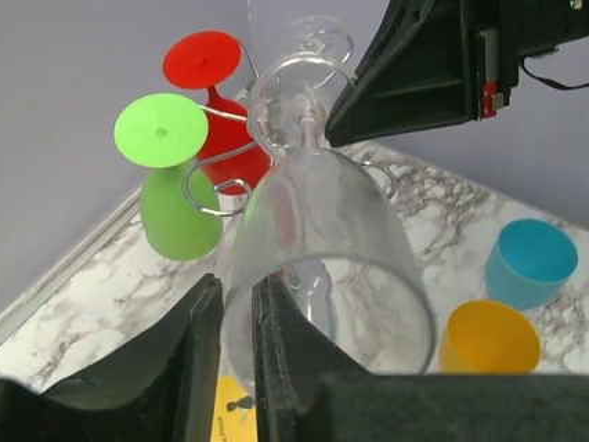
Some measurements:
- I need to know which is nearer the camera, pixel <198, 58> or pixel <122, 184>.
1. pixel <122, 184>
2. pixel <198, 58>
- 2
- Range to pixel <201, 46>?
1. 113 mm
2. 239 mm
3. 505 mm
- 3
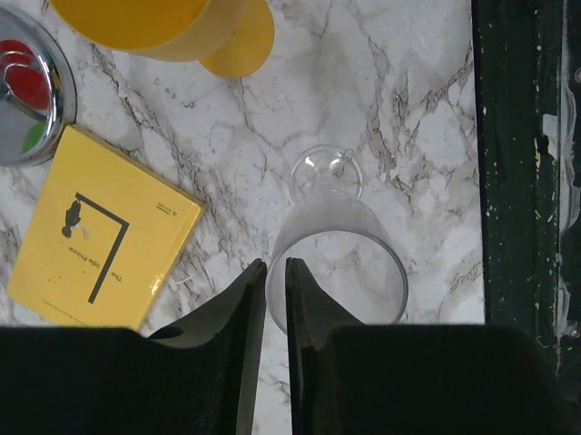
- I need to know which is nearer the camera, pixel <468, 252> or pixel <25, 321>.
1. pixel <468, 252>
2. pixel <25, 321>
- 1
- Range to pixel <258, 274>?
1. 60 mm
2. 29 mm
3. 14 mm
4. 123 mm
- 4
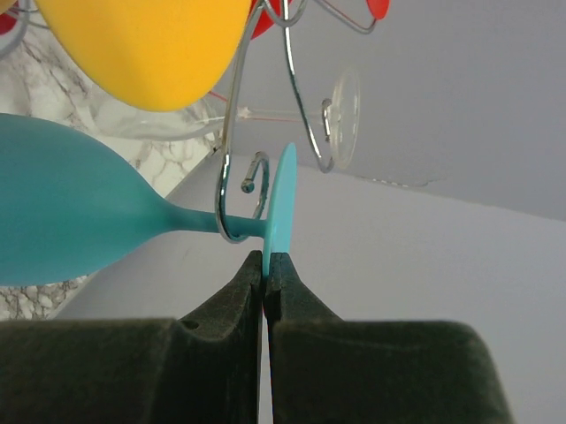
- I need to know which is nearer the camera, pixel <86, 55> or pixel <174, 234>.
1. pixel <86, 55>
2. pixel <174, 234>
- 1
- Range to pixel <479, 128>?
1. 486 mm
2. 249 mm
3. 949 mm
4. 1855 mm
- 1
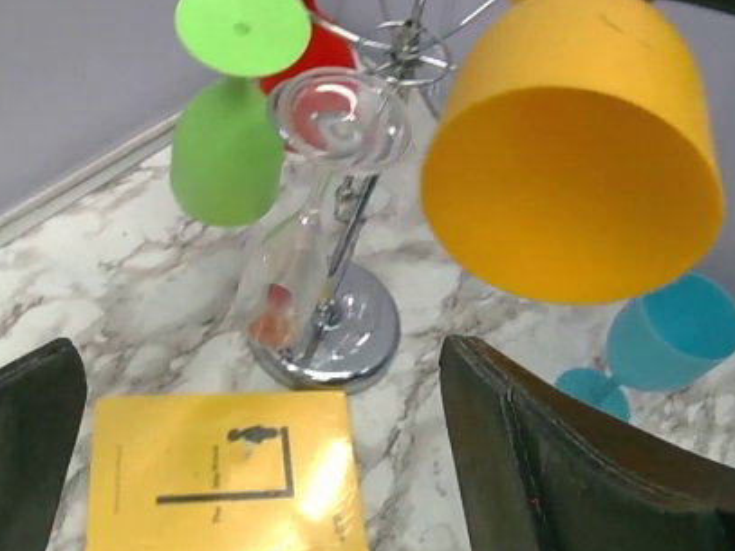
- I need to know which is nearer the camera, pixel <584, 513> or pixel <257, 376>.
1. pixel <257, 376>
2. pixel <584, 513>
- 2
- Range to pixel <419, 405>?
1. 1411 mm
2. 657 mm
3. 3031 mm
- 2
